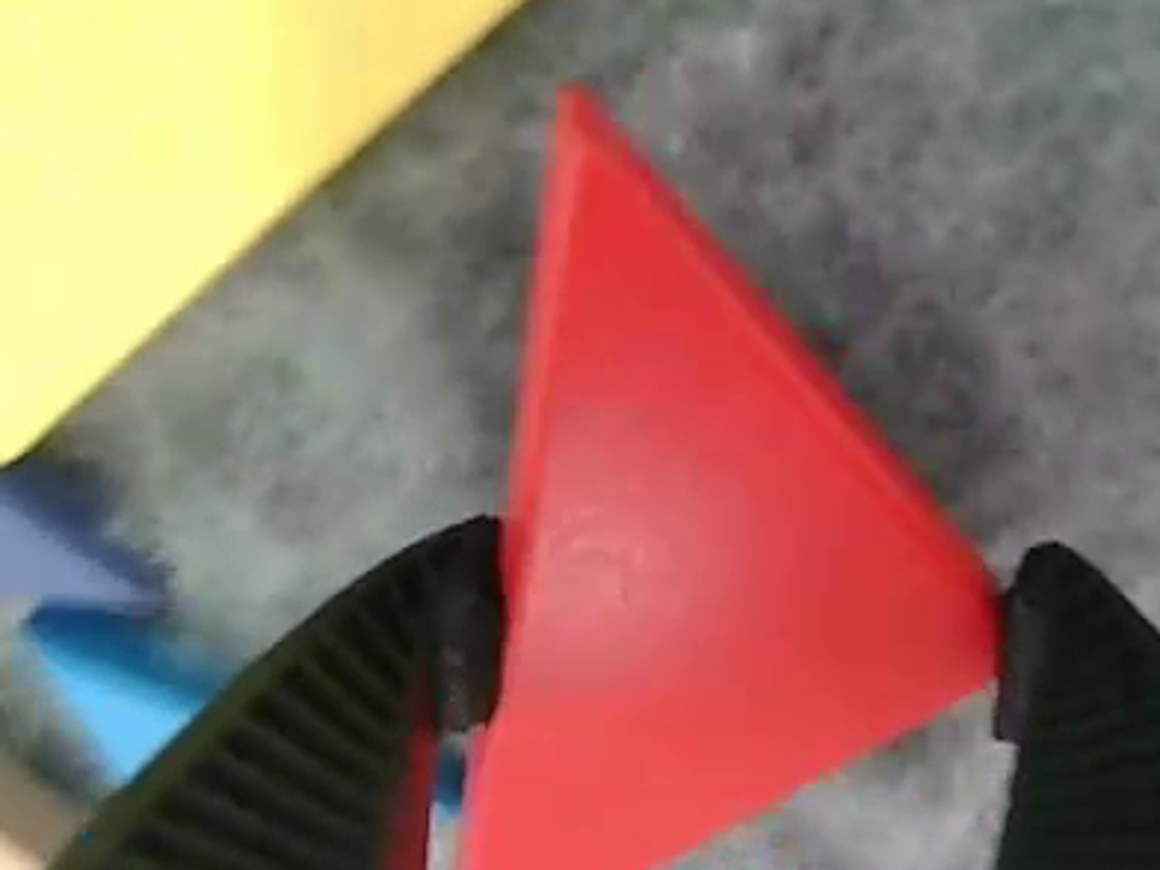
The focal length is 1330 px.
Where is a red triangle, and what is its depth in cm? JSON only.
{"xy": [747, 602], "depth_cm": 11.8}
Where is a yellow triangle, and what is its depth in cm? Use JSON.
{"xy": [10, 108], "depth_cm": 10.9}
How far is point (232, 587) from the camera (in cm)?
14.2
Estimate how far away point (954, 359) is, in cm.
12.5
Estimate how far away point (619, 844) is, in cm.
13.3
